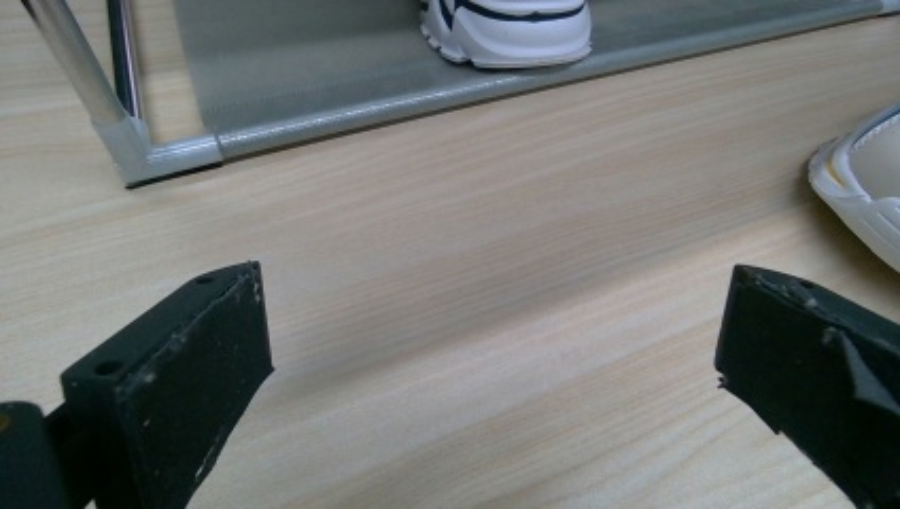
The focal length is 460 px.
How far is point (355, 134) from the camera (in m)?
0.201
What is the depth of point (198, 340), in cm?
7.0
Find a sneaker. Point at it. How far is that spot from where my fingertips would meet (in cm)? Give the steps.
Where the fingertips would meet: at (489, 285), depth: about 11.4 cm
Sneaker: at (502, 34), depth: about 20.7 cm
Ahead = object depth - fingertip depth = 20.7 - 11.4 = 9.3 cm
Right of the fingertips: about 1.4 cm
Down from the fingertips: about -10.7 cm
Distance = sqrt(ahead^2 + right^2 + down^2) = sqrt(9.3^2 + 1.4^2 + (-10.7)^2) = 14.2 cm
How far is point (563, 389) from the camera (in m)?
0.146
